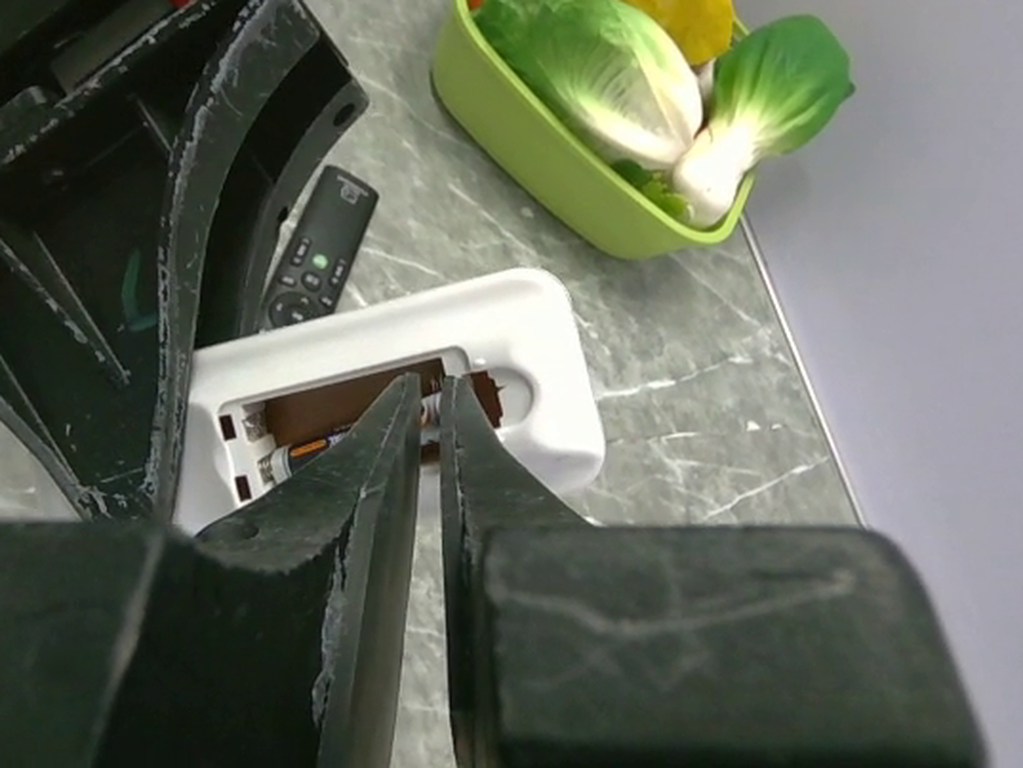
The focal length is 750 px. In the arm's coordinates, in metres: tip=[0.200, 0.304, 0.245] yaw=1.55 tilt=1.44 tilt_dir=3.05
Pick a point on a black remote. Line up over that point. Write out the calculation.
Black remote: pixel (320, 252)
Spot straight below the gripper: (423, 403)
Offset right in the image: about 0.046 m, after correcting for the viewing angle (in raw pixels, the point is left of the landing spot)
Offset up in the image: about 0.187 m
Image right, in the arm's axes = (cos(yaw), sin(yaw)) = (cos(1.55), sin(1.55)) = (0.021, 1.000)
Image up, in the arm's axes = (-sin(yaw), cos(yaw)) = (-1.000, 0.021)
Move = offset right * image right + offset up * image up = 0.046 * (0.021, 1.000) + 0.187 * (-1.000, 0.021) = (-0.186, 0.050) m
New position = tip + move = (0.200, 0.304) + (-0.186, 0.050) = (0.014, 0.354) m
Distance to move = sqrt((-0.186)^2 + 0.050^2) = 0.193 m
Lined up already (within 0.02 m)? 0.193 >= 0.02, so no
